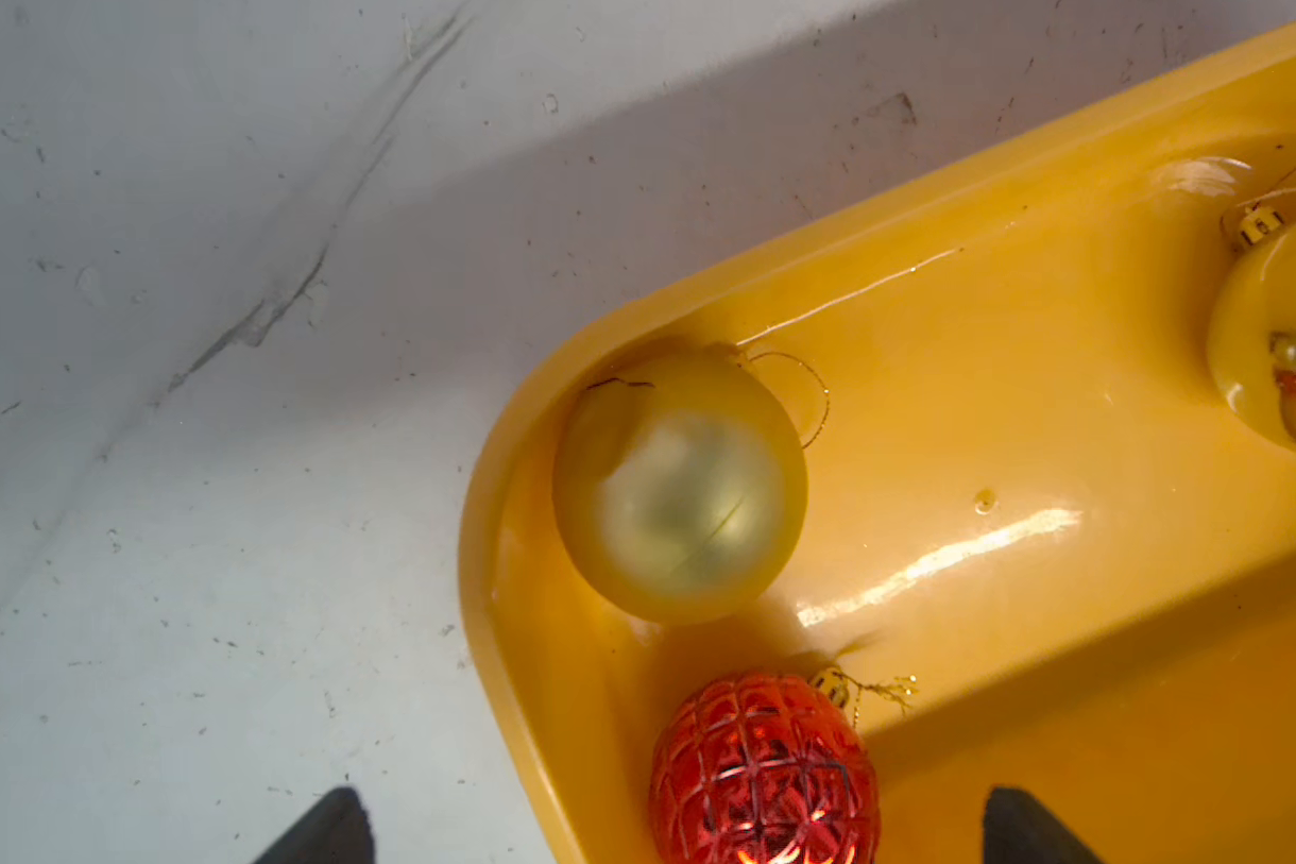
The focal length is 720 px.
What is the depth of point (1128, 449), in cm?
20.1
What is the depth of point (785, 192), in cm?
18.9
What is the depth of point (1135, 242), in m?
0.192
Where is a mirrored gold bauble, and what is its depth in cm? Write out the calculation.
Location: (678, 457)
Opposite edges: (556, 513), (804, 463)
Size in pixels = √((804 − 556)² + (513 − 463)²) = 253 px
Actual size ≈ 5.4 cm
Depth = focal length × actual size / size in pixels = 720 × 5.4 / 253 = 15.4 cm
